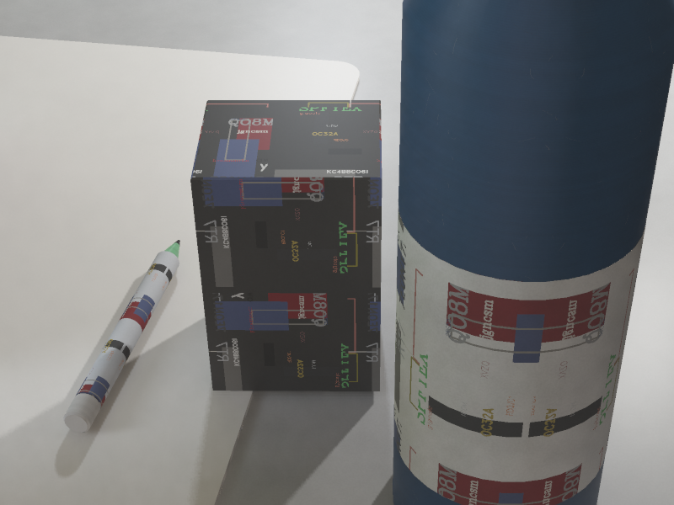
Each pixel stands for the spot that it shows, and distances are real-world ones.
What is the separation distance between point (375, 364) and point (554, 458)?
130 millimetres

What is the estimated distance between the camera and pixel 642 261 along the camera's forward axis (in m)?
0.658

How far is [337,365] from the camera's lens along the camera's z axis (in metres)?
0.566

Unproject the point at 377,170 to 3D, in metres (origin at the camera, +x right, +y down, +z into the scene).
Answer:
(0.017, -0.034, 0.506)

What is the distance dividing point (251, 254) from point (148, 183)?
210 mm

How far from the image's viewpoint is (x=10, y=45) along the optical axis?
860 mm

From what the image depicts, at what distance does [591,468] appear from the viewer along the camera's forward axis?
1.560ft

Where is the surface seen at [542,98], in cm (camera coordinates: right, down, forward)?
(6.1, -4.5, 35.7)

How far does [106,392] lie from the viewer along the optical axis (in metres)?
0.568

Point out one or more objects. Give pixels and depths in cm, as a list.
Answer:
- box (291, 243): 52.3 cm

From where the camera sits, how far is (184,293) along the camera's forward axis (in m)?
0.637

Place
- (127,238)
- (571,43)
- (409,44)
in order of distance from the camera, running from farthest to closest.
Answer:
(127,238), (409,44), (571,43)

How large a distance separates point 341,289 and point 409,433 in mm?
86

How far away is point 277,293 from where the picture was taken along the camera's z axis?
0.540m

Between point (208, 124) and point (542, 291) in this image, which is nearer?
point (542, 291)

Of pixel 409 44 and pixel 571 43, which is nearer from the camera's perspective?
pixel 571 43

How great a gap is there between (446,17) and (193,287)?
0.311m

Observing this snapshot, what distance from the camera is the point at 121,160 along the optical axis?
0.740 m
